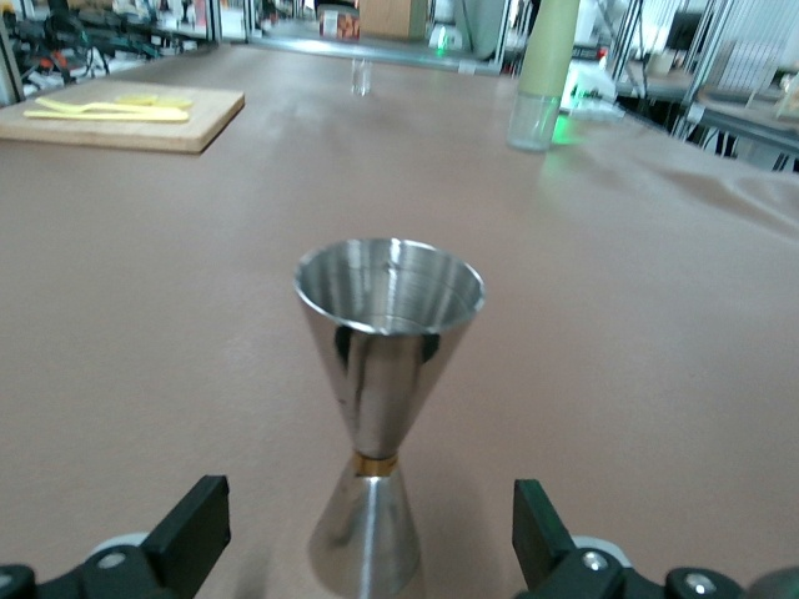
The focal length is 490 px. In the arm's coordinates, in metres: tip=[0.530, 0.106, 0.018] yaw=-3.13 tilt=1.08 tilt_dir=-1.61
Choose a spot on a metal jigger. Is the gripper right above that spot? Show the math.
Metal jigger: at (390, 305)
Spot straight below the gripper: (368, 543)
Error right in the picture ~ 0.001 m
Error up in the picture ~ 0.011 m
Picture right, in the arm's axes = (cos(yaw), sin(yaw)) = (cos(-3.13), sin(-3.13)) = (-1.000, -0.012)
Picture up, in the arm's axes = (-sin(yaw), cos(yaw)) = (0.012, -1.000)
Move = error right * picture right + error up * picture up = 0.001 * (-1.000, -0.012) + 0.011 * (0.012, -1.000) = (-0.001, -0.011) m
Target = tip + move = (0.530, 0.106) + (-0.001, -0.011) = (0.529, 0.095) m
Distance to move = sqrt((-0.001)**2 + (-0.011)**2) = 0.011 m
Lined up (within 0.02 m)? 0.011 < 0.02, so yes
